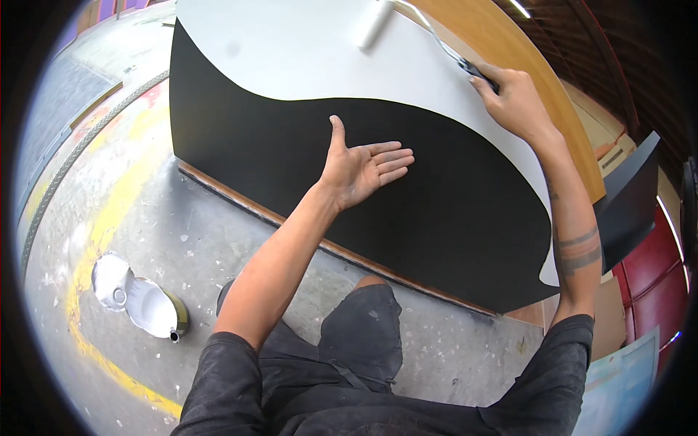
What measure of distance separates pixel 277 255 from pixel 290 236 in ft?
0.109

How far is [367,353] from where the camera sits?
490mm

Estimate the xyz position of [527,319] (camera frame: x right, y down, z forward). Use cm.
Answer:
(160.3, 98.8, 148.2)

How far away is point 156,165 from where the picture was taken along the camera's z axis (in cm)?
65.6

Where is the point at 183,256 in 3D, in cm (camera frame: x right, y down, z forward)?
(-61.8, 14.8, 60.1)

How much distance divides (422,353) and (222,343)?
3.102 feet

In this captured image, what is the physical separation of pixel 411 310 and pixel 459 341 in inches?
16.22

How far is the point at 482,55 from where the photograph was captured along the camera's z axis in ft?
0.882

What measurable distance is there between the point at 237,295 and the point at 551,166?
0.444m

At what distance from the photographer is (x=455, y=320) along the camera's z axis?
106.3 centimetres

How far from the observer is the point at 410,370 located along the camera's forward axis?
80.4cm

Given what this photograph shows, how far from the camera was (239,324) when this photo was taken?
0.804 feet

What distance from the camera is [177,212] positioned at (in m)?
0.648

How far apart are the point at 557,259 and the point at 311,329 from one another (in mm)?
769

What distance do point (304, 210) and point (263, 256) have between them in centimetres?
9.1

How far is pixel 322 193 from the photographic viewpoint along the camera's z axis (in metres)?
0.329

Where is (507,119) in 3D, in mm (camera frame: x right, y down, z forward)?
(186, -119, 214)

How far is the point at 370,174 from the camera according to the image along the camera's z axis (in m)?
0.375
